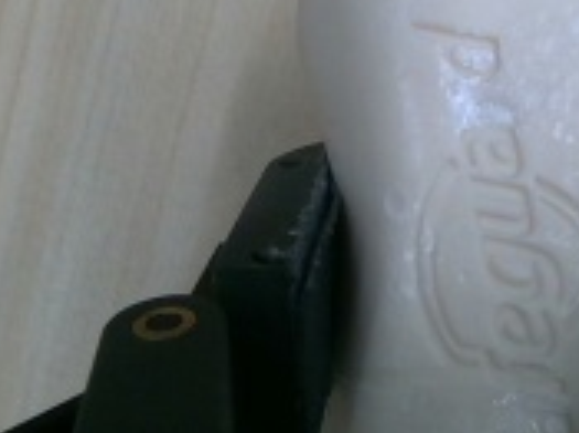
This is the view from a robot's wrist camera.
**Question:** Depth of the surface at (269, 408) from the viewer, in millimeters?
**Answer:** Depth: 75 mm.

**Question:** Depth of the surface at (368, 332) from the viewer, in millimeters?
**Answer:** Depth: 76 mm.

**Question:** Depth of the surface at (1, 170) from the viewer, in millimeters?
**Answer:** Depth: 143 mm.

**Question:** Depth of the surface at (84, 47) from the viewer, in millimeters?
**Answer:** Depth: 140 mm.

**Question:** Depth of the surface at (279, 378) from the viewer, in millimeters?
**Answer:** Depth: 73 mm.

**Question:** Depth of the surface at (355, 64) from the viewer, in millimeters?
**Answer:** Depth: 77 mm.

